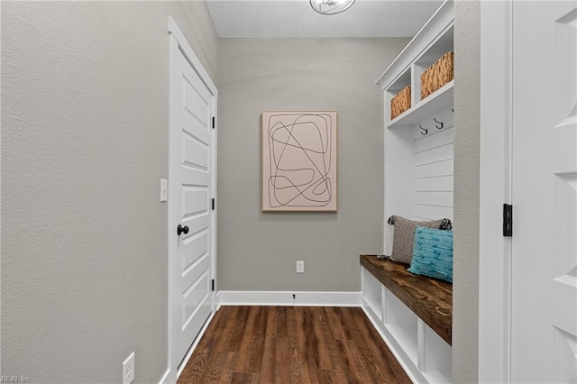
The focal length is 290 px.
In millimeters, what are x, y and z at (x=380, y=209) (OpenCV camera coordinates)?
(949, 181, 2990)

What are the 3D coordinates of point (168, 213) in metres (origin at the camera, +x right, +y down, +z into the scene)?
(-0.68, 0.12, 1.66)

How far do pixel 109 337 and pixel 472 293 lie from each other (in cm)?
132

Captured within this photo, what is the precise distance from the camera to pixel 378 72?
3012mm

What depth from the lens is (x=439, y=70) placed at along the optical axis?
200cm

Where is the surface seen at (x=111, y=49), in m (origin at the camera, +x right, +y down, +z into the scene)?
(-0.68, -0.54, 1.11)

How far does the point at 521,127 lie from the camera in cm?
82

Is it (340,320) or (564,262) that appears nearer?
(564,262)

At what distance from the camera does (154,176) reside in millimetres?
1482

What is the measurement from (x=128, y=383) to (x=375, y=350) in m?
1.60

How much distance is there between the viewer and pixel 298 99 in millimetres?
3000

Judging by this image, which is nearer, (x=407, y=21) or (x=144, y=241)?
(x=144, y=241)

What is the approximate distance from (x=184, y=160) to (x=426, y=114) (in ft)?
6.57

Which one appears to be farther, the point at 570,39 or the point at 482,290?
the point at 482,290

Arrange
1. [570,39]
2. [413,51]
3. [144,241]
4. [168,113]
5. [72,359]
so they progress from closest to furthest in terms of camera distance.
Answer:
[570,39], [72,359], [144,241], [168,113], [413,51]

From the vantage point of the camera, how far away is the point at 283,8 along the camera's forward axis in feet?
8.38

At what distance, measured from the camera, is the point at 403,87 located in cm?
292

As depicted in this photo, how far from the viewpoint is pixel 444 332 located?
1391mm

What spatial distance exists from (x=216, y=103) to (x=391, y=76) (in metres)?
1.72

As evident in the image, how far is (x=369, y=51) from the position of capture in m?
3.01

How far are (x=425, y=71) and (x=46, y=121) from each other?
91.5 inches

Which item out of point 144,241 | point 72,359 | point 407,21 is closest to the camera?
point 72,359

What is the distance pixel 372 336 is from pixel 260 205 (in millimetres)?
1551
